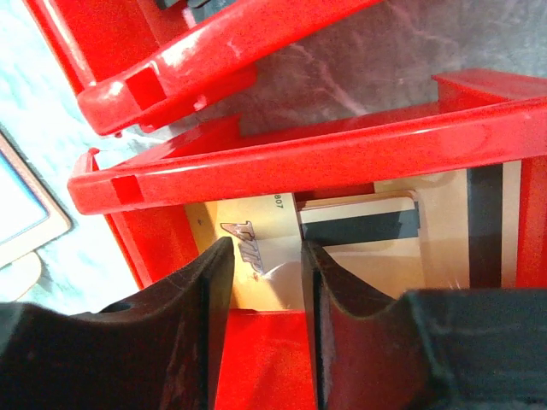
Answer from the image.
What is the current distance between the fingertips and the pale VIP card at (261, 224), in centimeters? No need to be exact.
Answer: The separation between the fingertips and the pale VIP card at (261, 224) measures 1cm.
